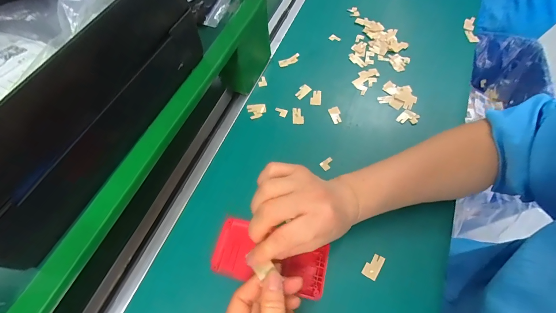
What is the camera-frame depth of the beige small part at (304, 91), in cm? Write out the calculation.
Edges: (296, 97), (308, 86)
Physical size across the line of sight ≈ 2.5 cm
Apparent size = √((308 - 296)² + (97 - 86)²) = 16 px
Focal length ≈ 280 px
Distance = focal length · physical size / apparent size = 280 · 2.5 / 16 = 43.8 cm
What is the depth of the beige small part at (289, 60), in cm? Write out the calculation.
Edges: (278, 64), (299, 55)
Physical size across the line of sight ≈ 3.8 cm
Apparent size = √((299 - 278)² + (64 - 55)²) = 23 px
Distance = focal length · physical size / apparent size = 280 · 3.8 / 23 = 46.3 cm
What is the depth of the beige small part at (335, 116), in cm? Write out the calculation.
Edges: (332, 107), (339, 123)
Physical size across the line of sight ≈ 2.5 cm
Apparent size = √((339 - 332)² + (123 - 107)²) = 17 px
Distance = focal length · physical size / apparent size = 280 · 2.5 / 17 = 41.2 cm
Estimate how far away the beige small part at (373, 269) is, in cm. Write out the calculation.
Edges: (378, 255), (367, 278)
Physical size across the line of sight ≈ 2.8 cm
Apparent size = √((378 - 367)² + (278 - 255)²) = 25 px
Distance = focal length · physical size / apparent size = 280 · 2.8 / 25 = 31.4 cm
